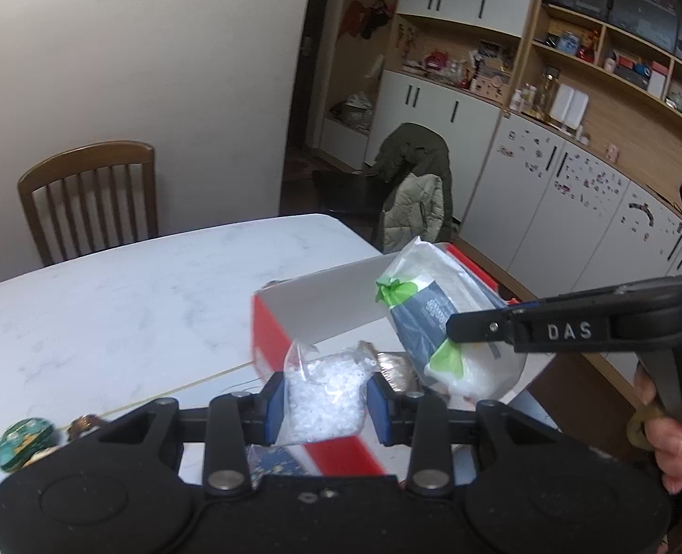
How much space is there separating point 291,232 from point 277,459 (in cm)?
40.1

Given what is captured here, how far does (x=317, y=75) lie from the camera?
8.956ft

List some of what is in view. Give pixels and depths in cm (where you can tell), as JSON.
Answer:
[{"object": "green jacket", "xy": [415, 185], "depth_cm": 134.3}, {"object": "wooden chair", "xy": [90, 195], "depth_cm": 86.5}, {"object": "crumpled foil wrapper", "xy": [396, 370], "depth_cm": 35.7}, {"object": "white marble table", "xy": [118, 298], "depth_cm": 40.9}, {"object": "green ornament", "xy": [23, 442]}, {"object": "tissue pack", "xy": [436, 326], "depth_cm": 21.7}]

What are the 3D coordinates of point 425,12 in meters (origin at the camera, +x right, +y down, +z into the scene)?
(0.569, -1.764, 1.774)

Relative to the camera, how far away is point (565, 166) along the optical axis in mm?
1480

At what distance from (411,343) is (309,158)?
3.047 meters

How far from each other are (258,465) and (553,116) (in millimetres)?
2229

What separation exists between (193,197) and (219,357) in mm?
1006

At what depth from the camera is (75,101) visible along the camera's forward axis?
71.7 centimetres

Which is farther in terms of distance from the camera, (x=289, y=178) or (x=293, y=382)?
(x=289, y=178)

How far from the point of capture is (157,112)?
0.926m

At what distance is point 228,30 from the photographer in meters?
0.889

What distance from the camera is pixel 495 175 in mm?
1827

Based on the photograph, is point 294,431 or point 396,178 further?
point 396,178

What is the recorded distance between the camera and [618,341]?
100 millimetres

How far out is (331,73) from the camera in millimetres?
2704

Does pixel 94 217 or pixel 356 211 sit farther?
pixel 356 211

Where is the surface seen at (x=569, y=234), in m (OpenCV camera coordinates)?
(1.206, -0.240, 1.551)
